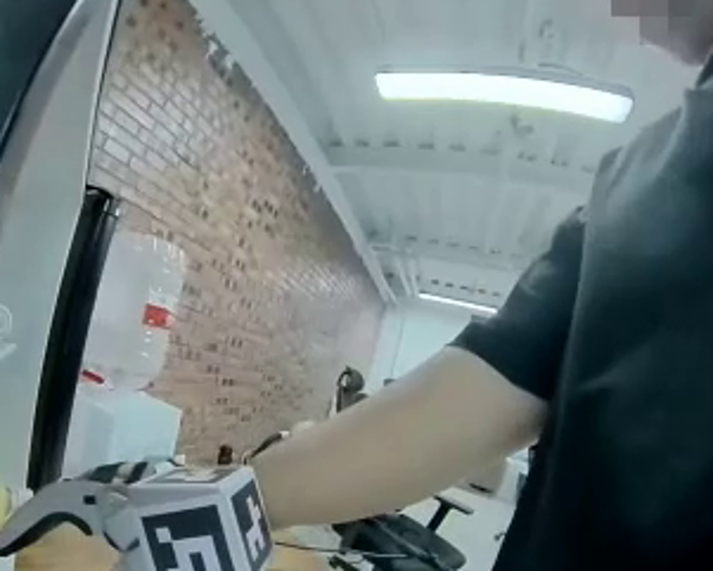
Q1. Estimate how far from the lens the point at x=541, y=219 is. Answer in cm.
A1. About 323.7 centimetres.

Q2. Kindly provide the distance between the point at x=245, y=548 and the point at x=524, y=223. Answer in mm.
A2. About 3669 millimetres.

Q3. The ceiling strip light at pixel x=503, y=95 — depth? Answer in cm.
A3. About 168.5 centimetres.

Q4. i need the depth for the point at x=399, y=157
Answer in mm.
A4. About 2871 millimetres.

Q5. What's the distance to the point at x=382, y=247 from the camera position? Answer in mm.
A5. About 4102 millimetres.

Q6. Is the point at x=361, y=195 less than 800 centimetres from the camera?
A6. Yes.

